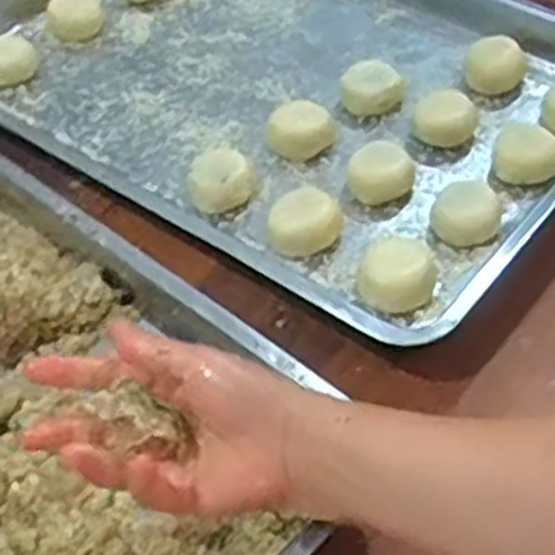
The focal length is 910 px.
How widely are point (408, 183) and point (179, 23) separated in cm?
33.8

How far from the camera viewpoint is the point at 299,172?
757 millimetres

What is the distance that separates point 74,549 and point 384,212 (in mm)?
343

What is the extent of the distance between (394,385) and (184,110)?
35.7cm

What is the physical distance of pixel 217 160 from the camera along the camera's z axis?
72.8cm

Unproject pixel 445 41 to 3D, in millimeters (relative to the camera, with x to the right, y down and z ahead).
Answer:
(161, -227, 862)

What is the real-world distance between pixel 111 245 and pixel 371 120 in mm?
274

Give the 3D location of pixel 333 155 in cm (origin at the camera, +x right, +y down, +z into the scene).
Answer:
(4.7, -10.3, 76.4)

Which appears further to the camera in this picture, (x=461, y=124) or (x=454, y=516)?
(x=461, y=124)

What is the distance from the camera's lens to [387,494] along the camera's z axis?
43.4 centimetres

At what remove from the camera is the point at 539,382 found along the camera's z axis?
0.624 m

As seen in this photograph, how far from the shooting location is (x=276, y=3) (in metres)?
0.938

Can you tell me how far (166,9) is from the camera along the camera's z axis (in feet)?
3.107

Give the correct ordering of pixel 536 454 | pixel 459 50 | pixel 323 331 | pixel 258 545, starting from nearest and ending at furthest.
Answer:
1. pixel 536 454
2. pixel 258 545
3. pixel 323 331
4. pixel 459 50

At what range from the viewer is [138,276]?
25.40 inches

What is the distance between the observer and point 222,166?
722 millimetres

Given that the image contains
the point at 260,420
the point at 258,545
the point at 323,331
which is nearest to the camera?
the point at 260,420

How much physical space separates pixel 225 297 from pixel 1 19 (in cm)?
42.2

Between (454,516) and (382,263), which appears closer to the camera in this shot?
(454,516)

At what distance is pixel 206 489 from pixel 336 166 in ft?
1.168

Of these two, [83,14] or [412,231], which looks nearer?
[412,231]

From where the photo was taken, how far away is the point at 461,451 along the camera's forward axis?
16.60 inches

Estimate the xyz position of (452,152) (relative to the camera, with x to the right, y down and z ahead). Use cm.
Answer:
(14.7, -10.5, 75.4)
